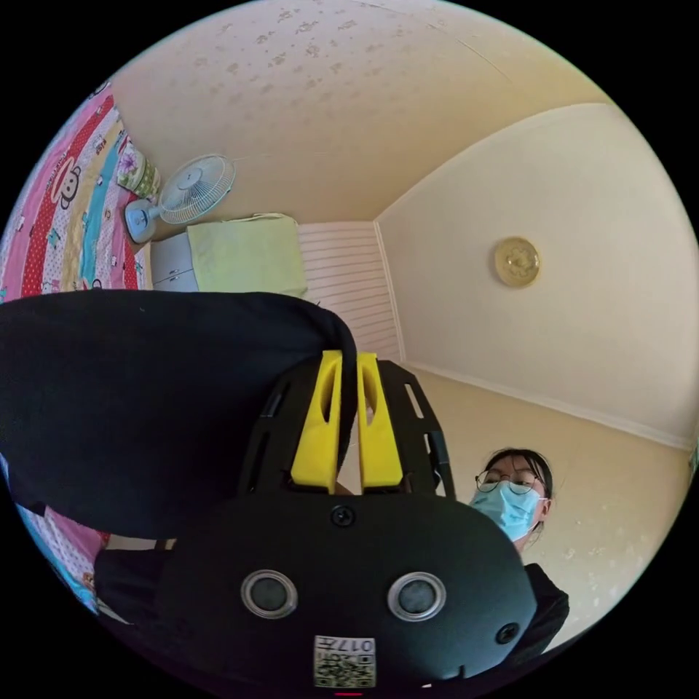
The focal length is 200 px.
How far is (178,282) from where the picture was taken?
1.461m

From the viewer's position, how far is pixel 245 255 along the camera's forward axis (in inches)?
70.60

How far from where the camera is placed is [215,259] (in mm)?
1630

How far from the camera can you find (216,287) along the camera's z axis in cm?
166.4
